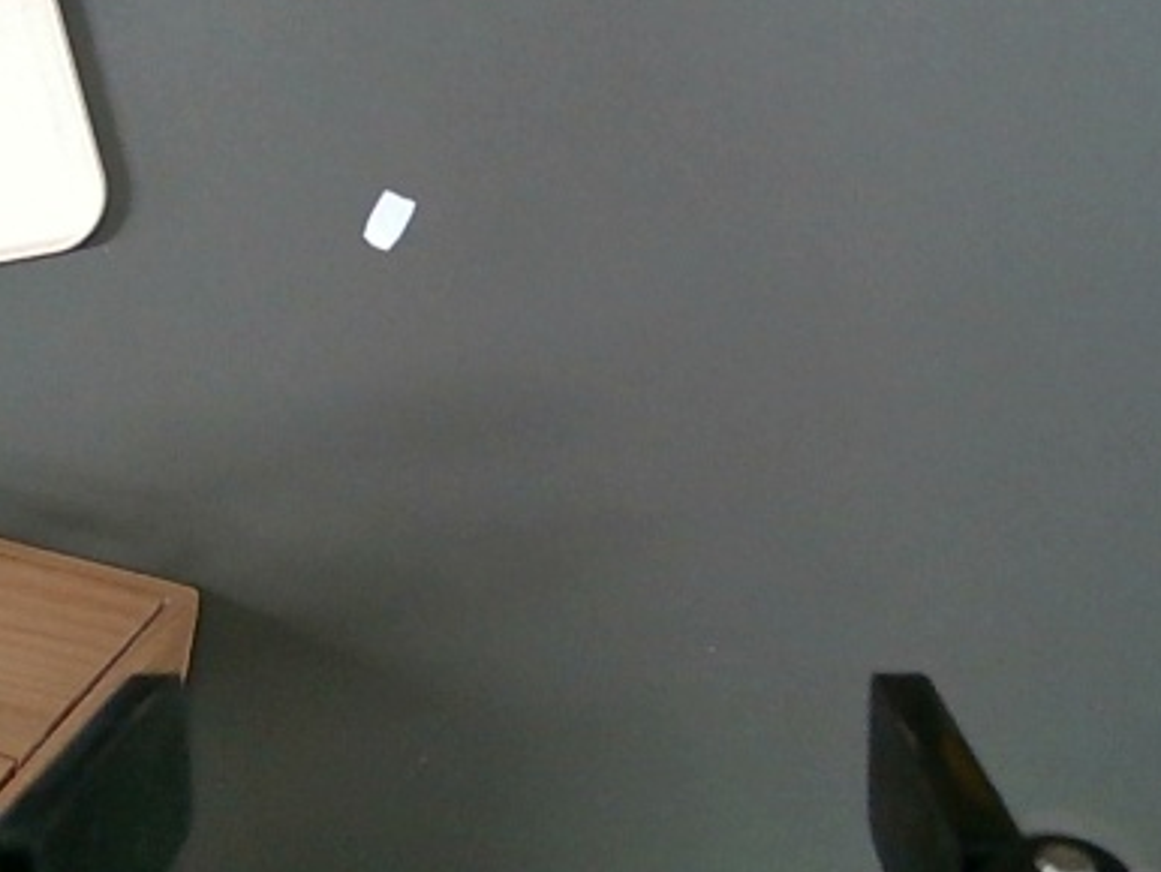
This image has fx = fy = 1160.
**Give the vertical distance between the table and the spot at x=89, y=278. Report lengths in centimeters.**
around 0.0 centimetres

